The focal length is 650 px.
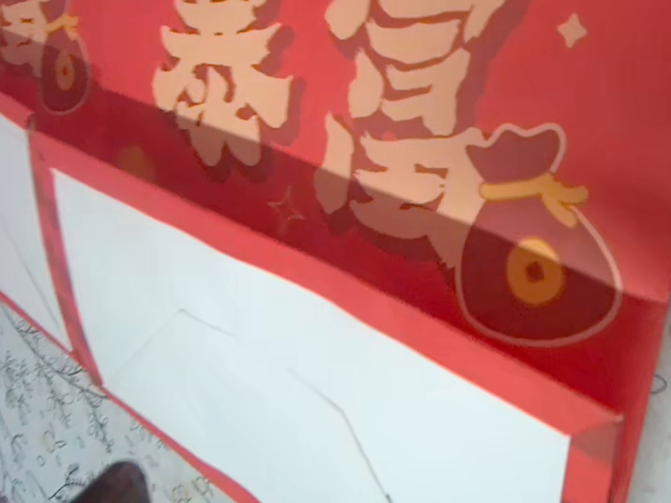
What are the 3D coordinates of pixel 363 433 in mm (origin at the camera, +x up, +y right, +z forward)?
(-43, 9, 179)

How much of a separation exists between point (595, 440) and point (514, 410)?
0.059 ft

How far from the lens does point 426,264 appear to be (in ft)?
0.56

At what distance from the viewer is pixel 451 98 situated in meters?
0.16

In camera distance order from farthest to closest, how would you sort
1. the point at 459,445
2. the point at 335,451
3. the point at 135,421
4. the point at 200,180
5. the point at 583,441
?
the point at 135,421 → the point at 200,180 → the point at 335,451 → the point at 459,445 → the point at 583,441

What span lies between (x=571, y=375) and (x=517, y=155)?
0.05 meters

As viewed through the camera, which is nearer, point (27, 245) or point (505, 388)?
point (505, 388)

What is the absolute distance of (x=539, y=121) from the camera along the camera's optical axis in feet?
0.47

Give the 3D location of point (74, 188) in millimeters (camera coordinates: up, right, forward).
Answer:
(22, -86, 237)

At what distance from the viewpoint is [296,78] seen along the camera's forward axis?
0.19 meters

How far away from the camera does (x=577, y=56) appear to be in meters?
0.13

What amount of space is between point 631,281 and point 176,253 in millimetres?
133

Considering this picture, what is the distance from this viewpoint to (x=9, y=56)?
0.30m

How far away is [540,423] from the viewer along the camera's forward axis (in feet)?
0.44

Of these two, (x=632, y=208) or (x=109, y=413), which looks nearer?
(x=632, y=208)

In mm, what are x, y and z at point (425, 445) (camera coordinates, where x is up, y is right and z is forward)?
(-42, 23, 162)

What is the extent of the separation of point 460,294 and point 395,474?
0.04 meters

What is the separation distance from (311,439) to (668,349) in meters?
0.10

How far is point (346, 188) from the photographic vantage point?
0.19m

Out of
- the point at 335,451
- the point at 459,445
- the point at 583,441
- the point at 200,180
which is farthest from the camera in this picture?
the point at 200,180

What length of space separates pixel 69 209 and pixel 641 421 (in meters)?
0.20

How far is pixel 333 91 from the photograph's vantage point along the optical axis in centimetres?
18.1

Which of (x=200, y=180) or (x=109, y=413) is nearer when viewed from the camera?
(x=200, y=180)
